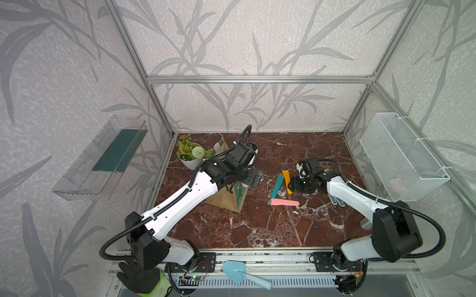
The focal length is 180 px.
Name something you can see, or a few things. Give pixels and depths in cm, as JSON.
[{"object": "pink utility knife lying crosswise", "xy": [271, 201], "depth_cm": 91.2}, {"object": "black green rubber glove", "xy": [163, 287], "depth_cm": 69.6}, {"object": "white wire mesh basket", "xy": [406, 166], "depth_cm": 64.4}]
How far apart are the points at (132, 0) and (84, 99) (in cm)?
44.0
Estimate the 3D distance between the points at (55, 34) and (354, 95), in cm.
129.4
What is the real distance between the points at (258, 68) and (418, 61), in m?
0.670
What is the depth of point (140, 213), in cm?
93.8
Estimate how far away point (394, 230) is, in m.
0.428
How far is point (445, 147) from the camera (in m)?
0.636
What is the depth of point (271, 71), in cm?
95.3
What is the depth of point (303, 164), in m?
0.736
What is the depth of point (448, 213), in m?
0.629
